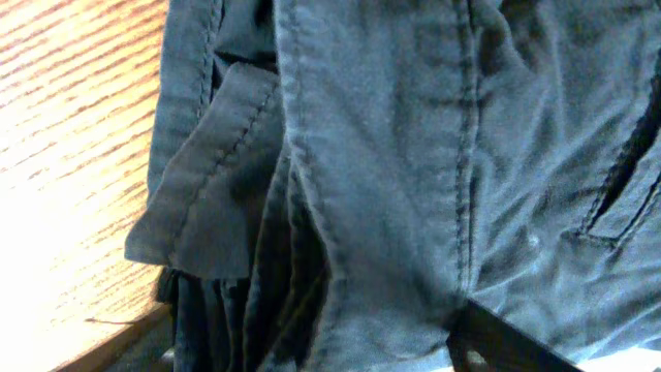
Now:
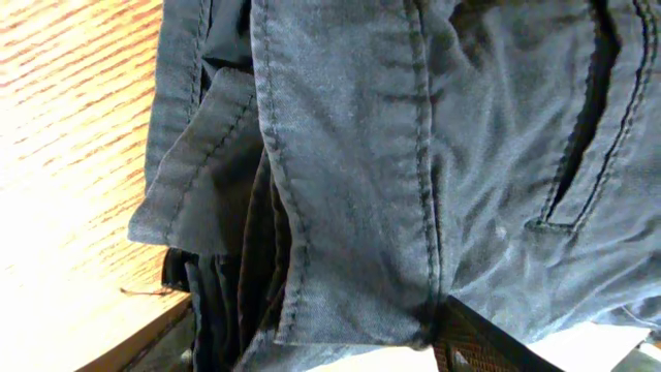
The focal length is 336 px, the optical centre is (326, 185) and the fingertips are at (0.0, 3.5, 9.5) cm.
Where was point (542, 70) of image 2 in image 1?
[601, 70]
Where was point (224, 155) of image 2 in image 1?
[236, 162]
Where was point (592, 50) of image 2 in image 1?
[659, 45]
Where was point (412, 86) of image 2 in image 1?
[458, 88]
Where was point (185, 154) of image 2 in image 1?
[191, 161]
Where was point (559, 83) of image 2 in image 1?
[619, 84]
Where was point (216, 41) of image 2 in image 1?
[229, 33]
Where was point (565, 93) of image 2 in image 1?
[626, 95]
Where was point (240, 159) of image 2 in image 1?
[253, 167]
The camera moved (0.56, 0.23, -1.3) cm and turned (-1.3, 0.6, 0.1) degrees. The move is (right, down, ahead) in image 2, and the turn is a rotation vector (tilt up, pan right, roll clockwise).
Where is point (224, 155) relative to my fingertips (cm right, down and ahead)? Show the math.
Match in image 1: (236, 162)
Lens distortion: small
Without the rotation = (236, 162) rotated by (1.3, -0.6, -0.1) degrees = (232, 154)
Parallax in x = 232 - 224 = 8 px, too small to triangulate
Depth by eye ≈ 8.8 cm
Right of the camera = (x - centre x) * depth / focal length = (224 - 326) * 8.8 / 336 = -2.7 cm
Down from the camera = (y - centre y) * depth / focal length = (155 - 185) * 8.8 / 336 = -0.8 cm
Offset = (right, down, depth) - fingertips = (-2.7, -0.8, 8.8) - (0.0, 3.5, 9.5) = (-2.7, -4.3, -0.7) cm
Would closing now pinch that exact spot? no
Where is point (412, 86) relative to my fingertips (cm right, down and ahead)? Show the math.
Match in image 1: (458, 88)
Lens distortion: small
Without the rotation = (458, 88) rotated by (1.3, -0.6, -0.1) degrees = (455, 80)
Parallax in x = 455 - 412 = 43 px
Pixels from centre = 455 - 326 = 129 px
Depth = (focal length * move right - pixels from centre * move ahead) / parallax = (336 * 0.56 - 129 * (-1.3)) / 43 = (188.16 - (-167.7)) / 43 = 355.86 / 43 = 8.3 cm
Right of the camera = (x - centre x) * depth / focal length = (412 - 326) * 8.3 / 336 = 2.1 cm
Down from the camera = (y - centre y) * depth / focal length = (86 - 185) * 8.3 / 336 = -2.4 cm
Offset = (right, down, depth) - fingertips = (2.1, -2.4, 8.3) - (0.0, 3.5, 9.5) = (2.1, -5.9, -1.2) cm
Would closing now pinch that exact spot? no
